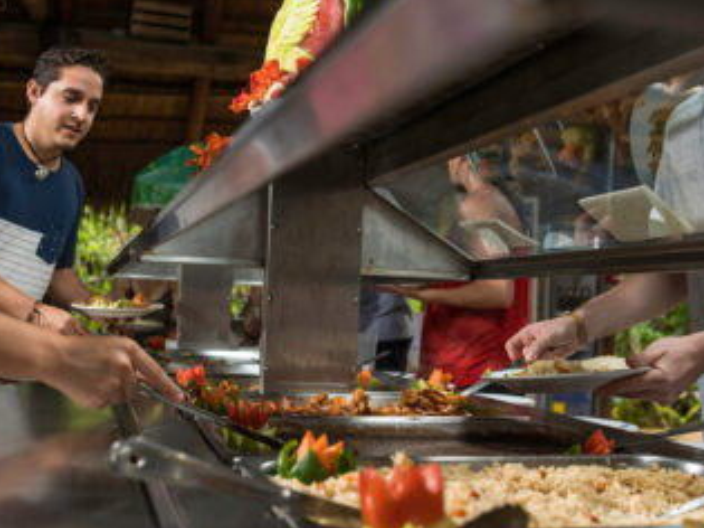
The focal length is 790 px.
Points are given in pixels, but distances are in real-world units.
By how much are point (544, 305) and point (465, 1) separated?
422 cm

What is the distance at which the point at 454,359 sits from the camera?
328 centimetres

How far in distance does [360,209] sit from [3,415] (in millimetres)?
1093

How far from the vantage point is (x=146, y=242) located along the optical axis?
2251 millimetres

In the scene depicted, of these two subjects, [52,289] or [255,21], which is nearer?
[52,289]

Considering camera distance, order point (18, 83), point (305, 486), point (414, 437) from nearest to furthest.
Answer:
point (305, 486) → point (414, 437) → point (18, 83)

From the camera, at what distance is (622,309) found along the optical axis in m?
2.37

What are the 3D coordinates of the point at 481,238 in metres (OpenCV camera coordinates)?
(0.36, -0.07, 2.36)

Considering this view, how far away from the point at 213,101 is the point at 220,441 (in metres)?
7.79

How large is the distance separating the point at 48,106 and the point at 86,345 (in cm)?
196

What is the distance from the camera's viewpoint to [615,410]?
6.17 metres

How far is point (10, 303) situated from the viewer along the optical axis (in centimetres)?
249

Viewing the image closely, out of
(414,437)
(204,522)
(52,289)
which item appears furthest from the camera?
(52,289)

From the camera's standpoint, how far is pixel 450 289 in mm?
3151

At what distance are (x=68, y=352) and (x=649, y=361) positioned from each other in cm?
124

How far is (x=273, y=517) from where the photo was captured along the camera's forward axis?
0.92m

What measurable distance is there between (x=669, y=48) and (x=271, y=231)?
1.25 meters

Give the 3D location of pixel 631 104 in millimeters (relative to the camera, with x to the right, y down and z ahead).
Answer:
(491, -281, 1528)

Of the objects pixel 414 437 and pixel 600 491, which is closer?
pixel 600 491

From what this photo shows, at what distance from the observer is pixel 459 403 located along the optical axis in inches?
79.3

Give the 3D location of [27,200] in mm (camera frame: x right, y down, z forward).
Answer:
(-1225, -244, 2894)

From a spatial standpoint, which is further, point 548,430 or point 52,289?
point 52,289

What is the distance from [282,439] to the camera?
4.68 ft
